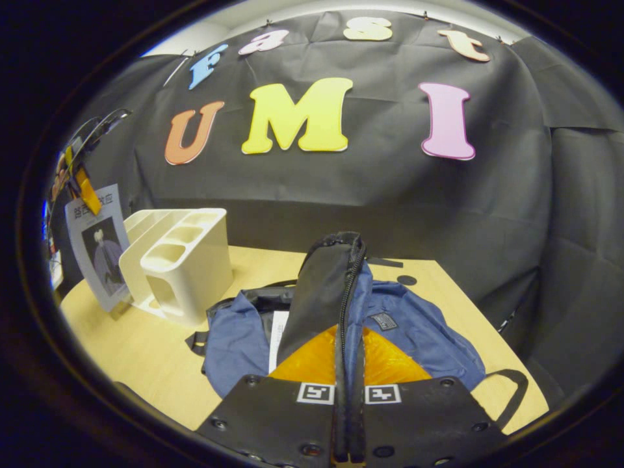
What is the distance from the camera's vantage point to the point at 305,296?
0.160 m

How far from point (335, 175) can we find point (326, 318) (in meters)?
0.537

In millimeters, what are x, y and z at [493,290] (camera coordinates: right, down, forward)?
(631, 216, 529)

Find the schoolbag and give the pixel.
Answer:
[410, 337]

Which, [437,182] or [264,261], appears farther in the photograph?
[264,261]

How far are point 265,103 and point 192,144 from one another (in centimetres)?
34.1

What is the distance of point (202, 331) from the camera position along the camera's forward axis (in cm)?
31.0

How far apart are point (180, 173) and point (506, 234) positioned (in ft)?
3.938

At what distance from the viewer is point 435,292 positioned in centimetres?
44.7

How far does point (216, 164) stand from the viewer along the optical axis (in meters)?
0.701

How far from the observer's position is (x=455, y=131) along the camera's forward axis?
1.472 feet

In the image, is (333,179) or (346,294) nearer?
(346,294)

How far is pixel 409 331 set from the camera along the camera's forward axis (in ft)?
0.869

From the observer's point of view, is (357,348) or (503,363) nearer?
(357,348)

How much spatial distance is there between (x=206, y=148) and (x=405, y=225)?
0.774 meters

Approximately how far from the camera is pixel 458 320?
330mm

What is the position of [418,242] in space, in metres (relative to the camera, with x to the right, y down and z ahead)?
(0.323, 0.025, 0.594)

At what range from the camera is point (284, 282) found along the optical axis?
1.478ft
